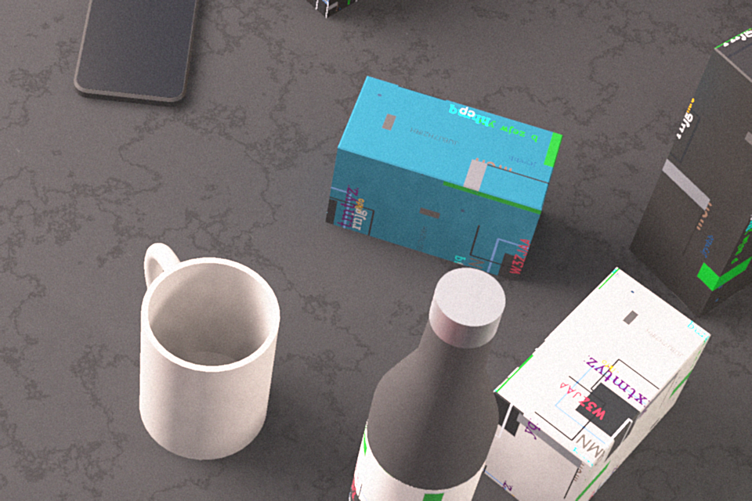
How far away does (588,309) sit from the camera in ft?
2.86

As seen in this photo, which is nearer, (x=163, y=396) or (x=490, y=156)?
(x=163, y=396)

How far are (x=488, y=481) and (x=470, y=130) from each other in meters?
0.21

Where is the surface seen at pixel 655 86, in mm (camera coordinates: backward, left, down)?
(-1088, -191, -112)

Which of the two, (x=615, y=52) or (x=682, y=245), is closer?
(x=682, y=245)

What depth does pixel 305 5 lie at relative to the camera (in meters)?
1.09

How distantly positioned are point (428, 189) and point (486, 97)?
0.15 m

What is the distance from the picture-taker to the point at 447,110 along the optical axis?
37.45 inches

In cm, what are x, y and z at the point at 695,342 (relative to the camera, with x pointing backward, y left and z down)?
(-86.8, -17.5, 5.0)

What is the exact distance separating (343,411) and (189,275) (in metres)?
0.12

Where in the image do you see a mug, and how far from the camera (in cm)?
(206,333), 89.4 cm

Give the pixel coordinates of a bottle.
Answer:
(436, 401)

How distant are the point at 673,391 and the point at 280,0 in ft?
1.30

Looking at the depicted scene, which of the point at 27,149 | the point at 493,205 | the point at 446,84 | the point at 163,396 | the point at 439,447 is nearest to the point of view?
the point at 439,447

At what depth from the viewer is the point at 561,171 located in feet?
3.38

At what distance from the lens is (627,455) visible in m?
0.90

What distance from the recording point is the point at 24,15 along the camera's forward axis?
3.453ft

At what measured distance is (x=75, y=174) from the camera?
97.8 centimetres

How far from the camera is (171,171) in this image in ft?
3.25
